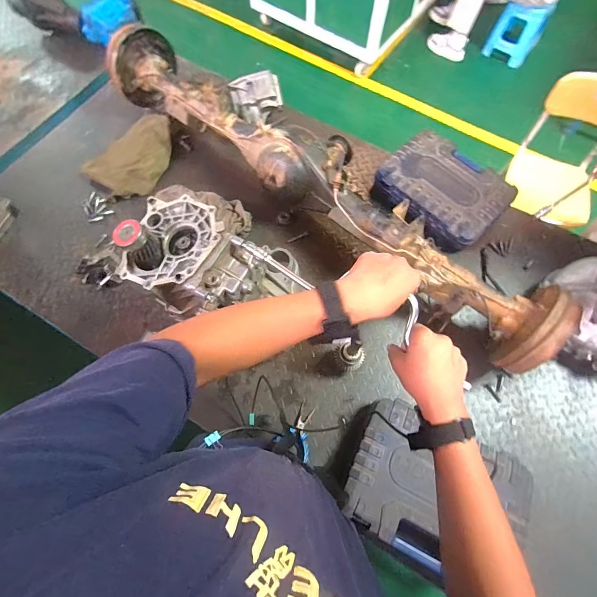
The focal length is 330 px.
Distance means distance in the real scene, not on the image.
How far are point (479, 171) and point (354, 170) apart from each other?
371 mm

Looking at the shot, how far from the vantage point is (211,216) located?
0.593 meters

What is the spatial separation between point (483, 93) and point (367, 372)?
2077mm

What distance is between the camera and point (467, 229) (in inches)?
37.13

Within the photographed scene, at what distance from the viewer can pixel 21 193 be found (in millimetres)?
1012

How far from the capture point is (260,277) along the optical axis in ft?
2.380

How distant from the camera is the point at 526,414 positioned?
0.828 m

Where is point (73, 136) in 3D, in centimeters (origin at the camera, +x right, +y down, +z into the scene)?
(-75.4, -54.2, 112.3)

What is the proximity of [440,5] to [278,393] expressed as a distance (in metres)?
2.337

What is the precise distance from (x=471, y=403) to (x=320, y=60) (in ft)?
6.890

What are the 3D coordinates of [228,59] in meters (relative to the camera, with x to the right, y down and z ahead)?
(-0.418, -1.435, 2.012)

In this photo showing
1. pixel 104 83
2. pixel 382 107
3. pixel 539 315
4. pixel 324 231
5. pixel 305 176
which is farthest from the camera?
pixel 382 107

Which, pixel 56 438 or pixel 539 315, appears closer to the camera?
pixel 56 438

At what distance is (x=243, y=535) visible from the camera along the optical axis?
0.903ft

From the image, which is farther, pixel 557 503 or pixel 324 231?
pixel 324 231

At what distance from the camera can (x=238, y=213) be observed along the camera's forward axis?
965 millimetres

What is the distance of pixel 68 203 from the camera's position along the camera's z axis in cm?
103.7

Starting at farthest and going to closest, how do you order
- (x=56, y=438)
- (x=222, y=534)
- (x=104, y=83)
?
(x=104, y=83)
(x=222, y=534)
(x=56, y=438)

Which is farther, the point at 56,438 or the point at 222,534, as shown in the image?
the point at 222,534

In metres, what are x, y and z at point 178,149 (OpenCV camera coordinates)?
(-0.395, -0.491, 1.105)

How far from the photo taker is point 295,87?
2.129 m

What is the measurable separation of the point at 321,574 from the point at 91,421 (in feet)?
0.803

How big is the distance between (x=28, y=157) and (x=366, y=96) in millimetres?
1833
